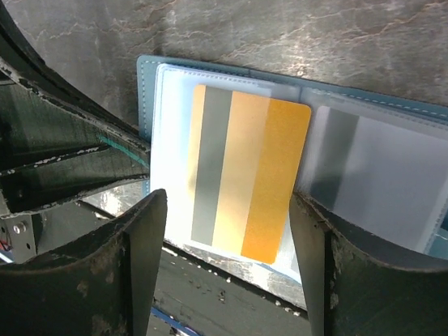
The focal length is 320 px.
In this picture, how far from the camera is point (419, 307)?
A: 52 mm
B: 77 mm
C: 169 mm
D: 114 mm
A
camera to point (339, 83) distance pls
A: 132 mm
B: 201 mm
A
Work out whether point (384, 242) or point (353, 127) is the more distant one.
A: point (384, 242)
B: point (353, 127)
B
Can you tell me which is farther away, point (412, 99) or point (370, 307)?
A: point (412, 99)
B: point (370, 307)
A
